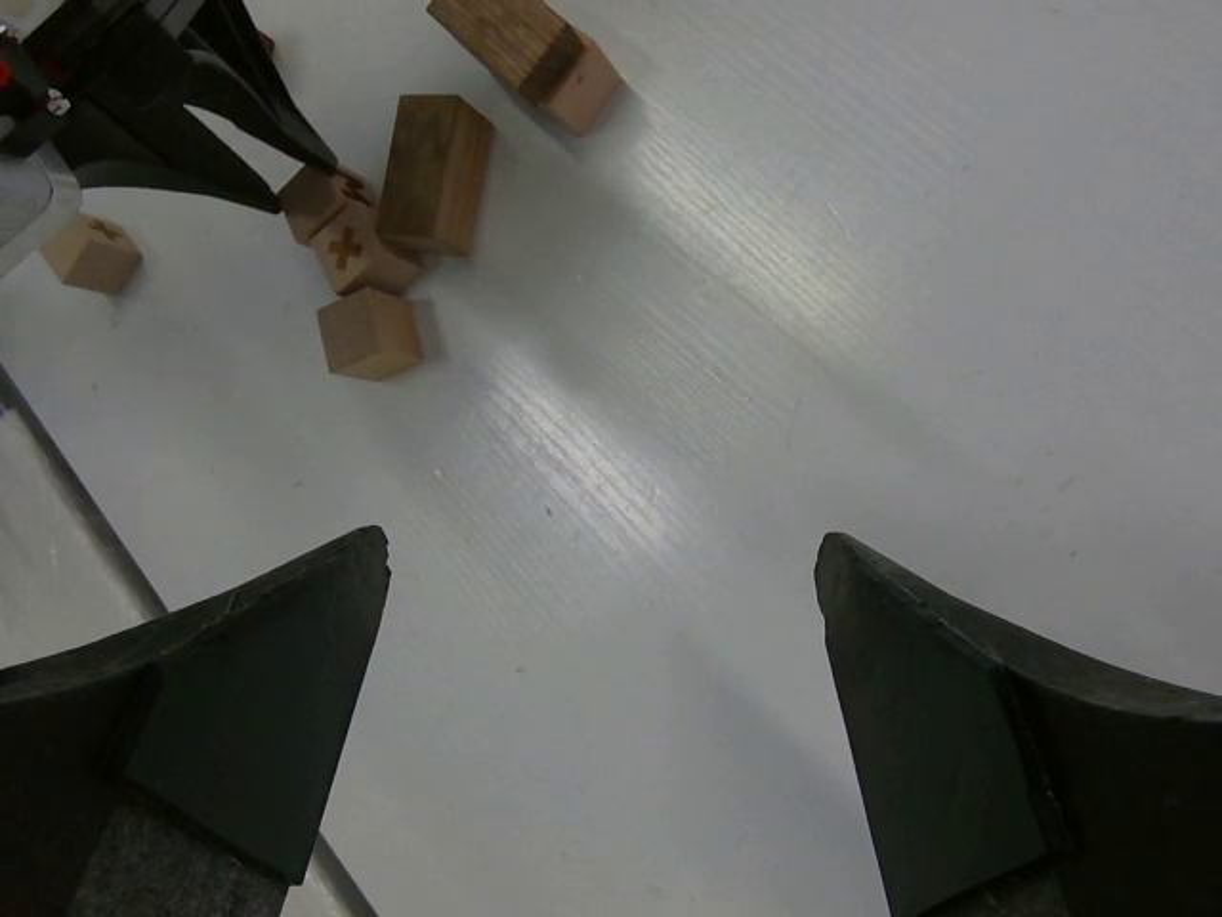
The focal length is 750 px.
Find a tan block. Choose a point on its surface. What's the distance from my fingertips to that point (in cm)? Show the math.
Where the fingertips would meet: pixel (599, 548), depth ≈ 14.9 cm
Tan block: pixel (371, 339), depth ≈ 31.5 cm
Ahead = object depth − fingertip depth = 31.5 − 14.9 = 16.6 cm
Right of the fingertips ≈ -10.2 cm
Down from the fingertips ≈ -6.7 cm
Distance = √(ahead² + right² + down²) = √(16.6² + (-10.2)² + (-6.7)²) = 20.6 cm
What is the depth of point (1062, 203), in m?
0.248
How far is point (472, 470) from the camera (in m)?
0.328
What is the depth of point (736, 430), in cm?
28.6
